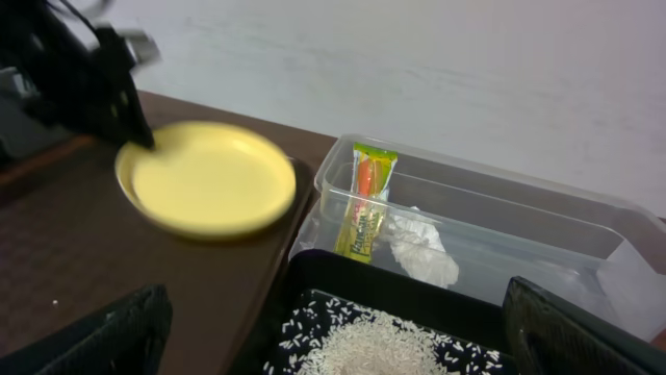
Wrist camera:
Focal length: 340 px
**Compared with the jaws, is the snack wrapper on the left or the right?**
Right.

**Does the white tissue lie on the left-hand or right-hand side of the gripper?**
Right.

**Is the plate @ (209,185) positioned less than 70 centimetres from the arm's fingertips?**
Yes.

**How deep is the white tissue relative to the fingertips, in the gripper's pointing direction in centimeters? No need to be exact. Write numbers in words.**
Twenty centimetres.

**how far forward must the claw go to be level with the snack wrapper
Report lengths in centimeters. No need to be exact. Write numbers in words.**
Twenty-six centimetres.

